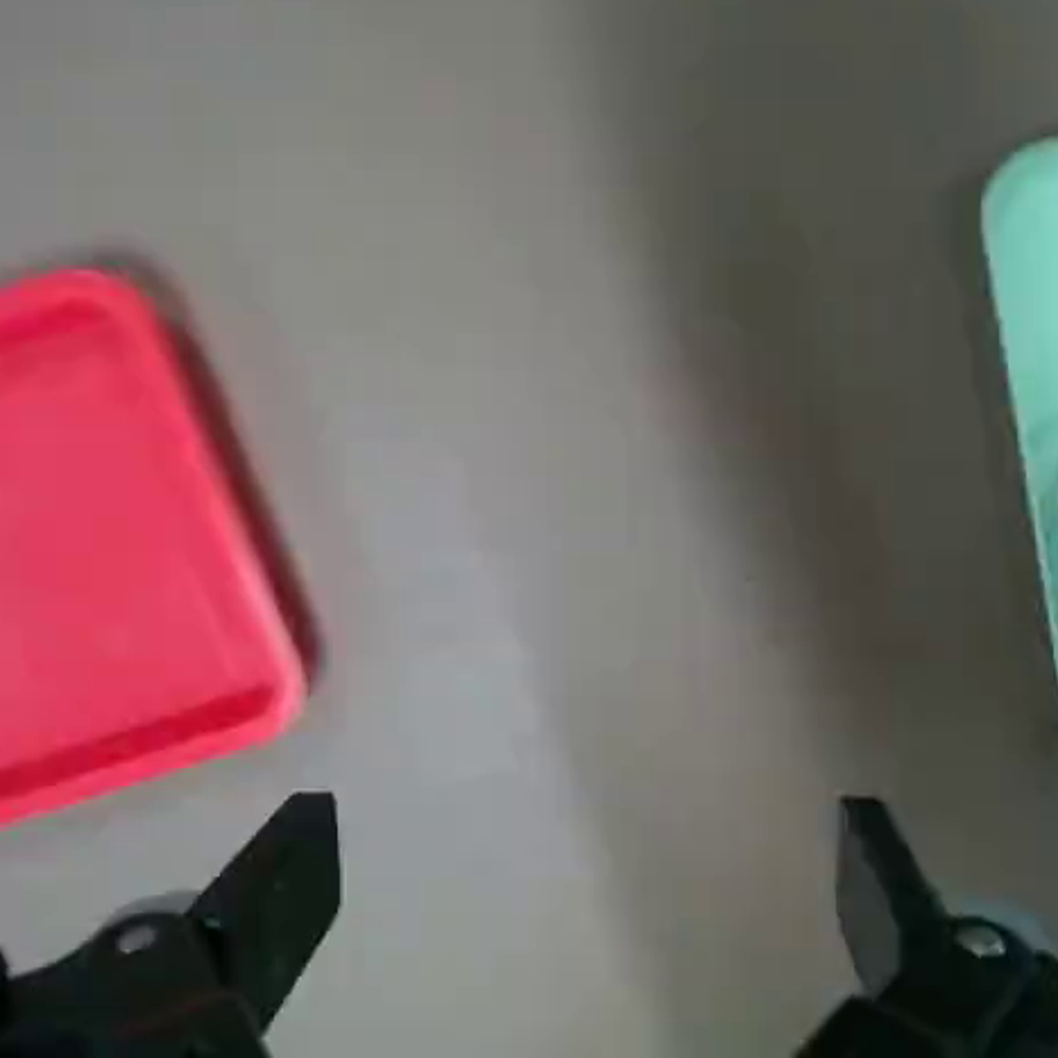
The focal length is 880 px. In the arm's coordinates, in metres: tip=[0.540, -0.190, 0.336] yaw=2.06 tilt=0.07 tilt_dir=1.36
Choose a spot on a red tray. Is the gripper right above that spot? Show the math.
Red tray: pixel (100, 637)
Going straight down, the gripper lands at: (602, 514)
Gap right in the picture ≈ -0.281 m
Gap up in the picture ≈ -0.067 m
Picture right, in the arm's axes = (cos(yaw), sin(yaw)) = (cos(2.06), sin(2.06)) = (-0.470, 0.883)
Picture up, in the arm's axes = (-sin(yaw), cos(yaw)) = (-0.883, -0.470)
Move = gap right * picture right + gap up * picture up = -0.281 * (-0.470, 0.883) + (-0.067) * (-0.883, -0.470) = (0.191, -0.217) m
Target = tip + move = (0.540, -0.190) + (0.191, -0.217) = (0.731, -0.407) m
Distance to move = sqrt(0.191^2 + (-0.217)^2) = 0.289 m
Lined up (within 0.02 m)? 0.289 >= 0.02, so no
